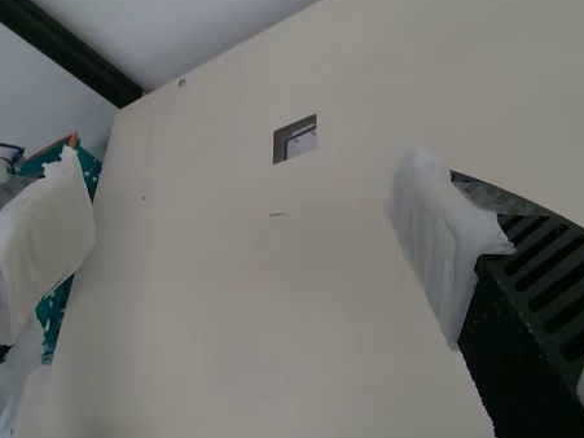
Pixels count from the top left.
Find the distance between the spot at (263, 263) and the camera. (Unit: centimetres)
I'd estimate 55.6 cm.

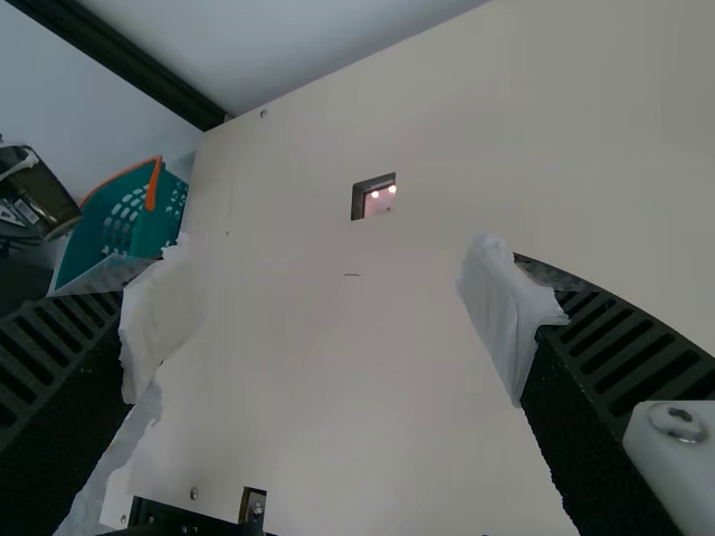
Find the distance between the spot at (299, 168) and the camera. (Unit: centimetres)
I'd estimate 62.2 cm.

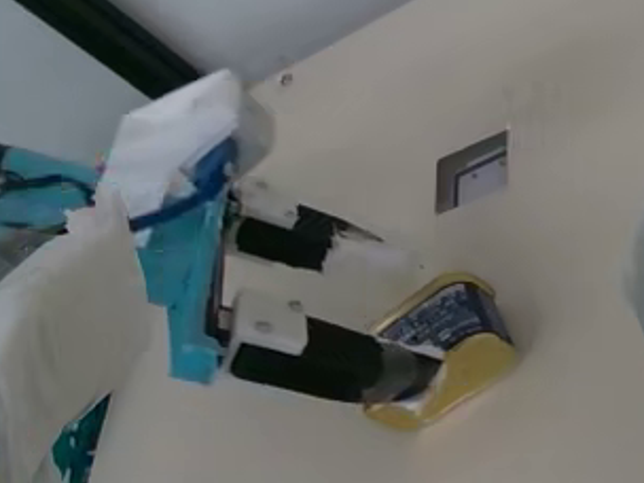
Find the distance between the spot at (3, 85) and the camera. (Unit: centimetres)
I'd estimate 99.0 cm.

